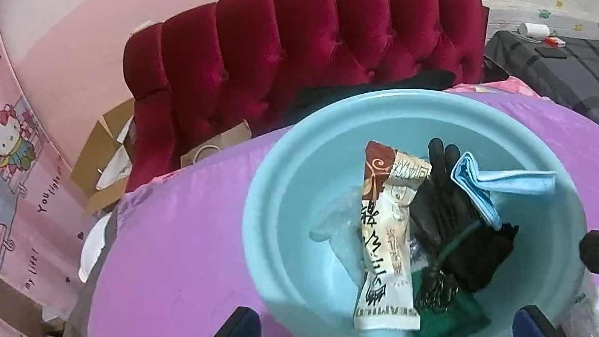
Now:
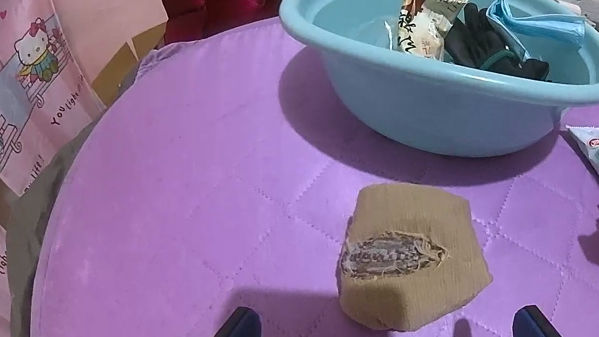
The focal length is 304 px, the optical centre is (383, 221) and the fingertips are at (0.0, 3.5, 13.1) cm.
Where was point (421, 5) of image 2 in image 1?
[382, 185]
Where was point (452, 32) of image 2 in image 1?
[417, 199]
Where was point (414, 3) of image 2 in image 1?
[374, 187]
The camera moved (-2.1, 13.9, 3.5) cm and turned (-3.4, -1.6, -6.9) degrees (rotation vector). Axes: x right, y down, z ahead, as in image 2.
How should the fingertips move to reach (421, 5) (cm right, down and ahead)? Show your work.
Match in image 1: (382, 185)
Lens distortion: too large to triangulate
Depth ~ 20.8 cm
Right of the camera ~ 3.2 cm
Down from the camera ~ -18.3 cm
Offset = (right, down, depth) - fingertips = (3.2, -18.3, 20.8) - (0.0, 3.5, 13.1) = (3.2, -21.8, 7.7) cm
Is that point where the fingertips would close? no
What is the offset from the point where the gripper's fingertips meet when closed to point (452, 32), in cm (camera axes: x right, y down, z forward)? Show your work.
Match in image 1: (417, 199)
Lens distortion: too large to triangulate
Depth ~ 22.9 cm
Right of the camera ~ 6.1 cm
Down from the camera ~ -16.9 cm
Offset = (right, down, depth) - fingertips = (6.1, -16.9, 22.9) - (0.0, 3.5, 13.1) = (6.1, -20.4, 9.8) cm
Is that point where the fingertips would close? no
